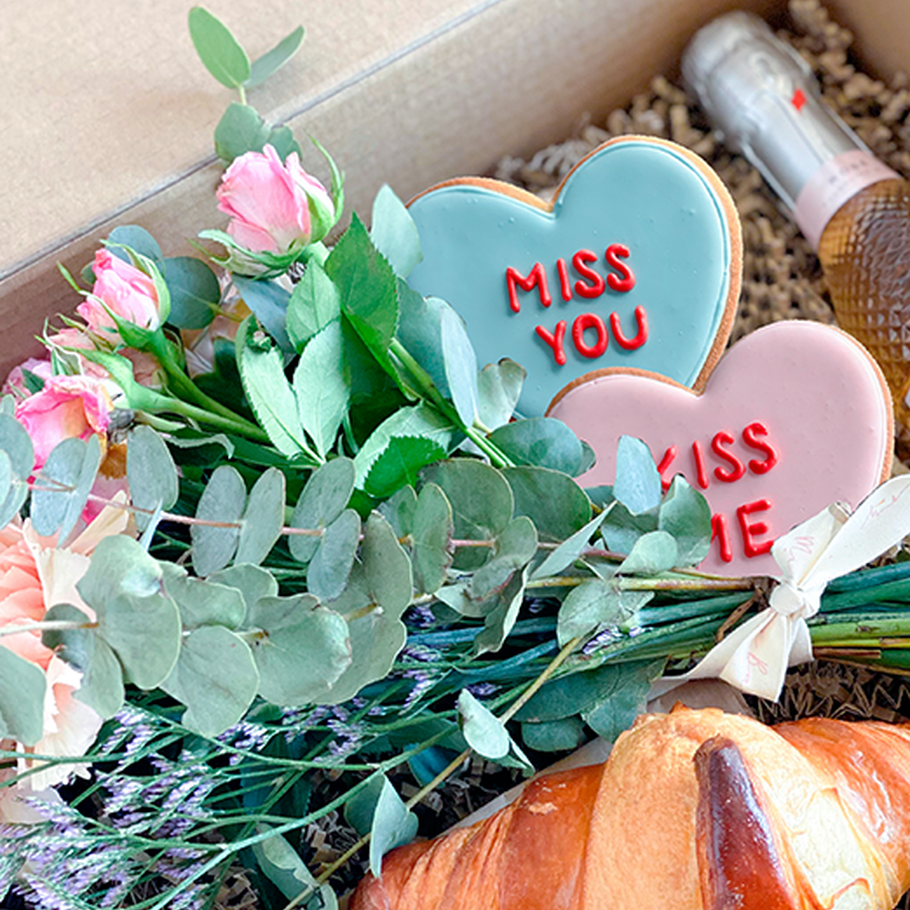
- Camera-to-blue heart cookie near (588,267) range, in cm?
- 48.7 centimeters
- Please tell me the depth of the pink heart cookie near (750,434) as seen from the camera. Give it in cm.
- 46.2 centimeters
- Given 20 centimeters, is the white ribbon bow near (814,570) nearer the camera than that?
- nope
- What depth would a depth sensor at the camera report for the point at (706,888), in cm?
- 40.6 centimeters
